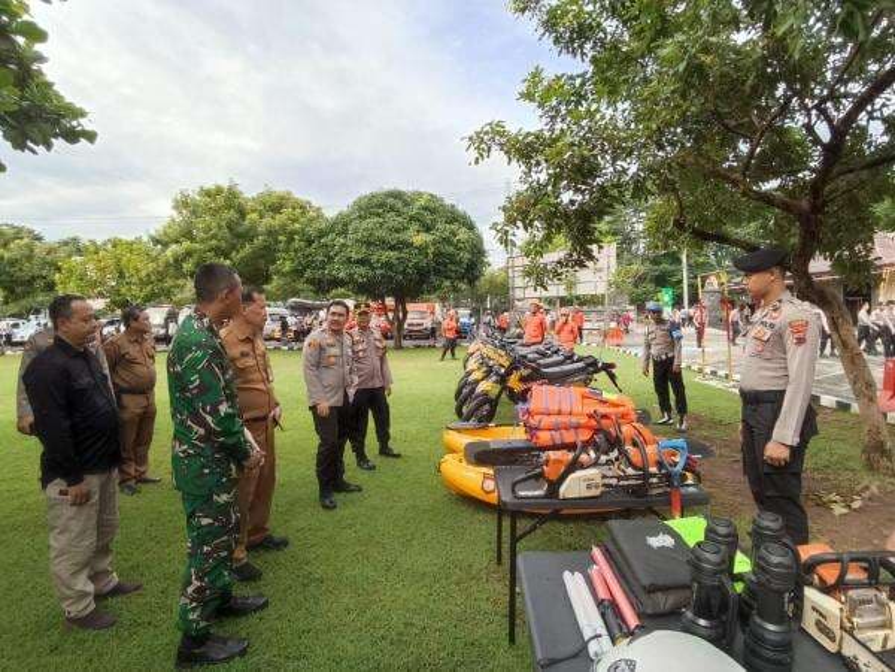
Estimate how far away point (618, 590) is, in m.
1.631
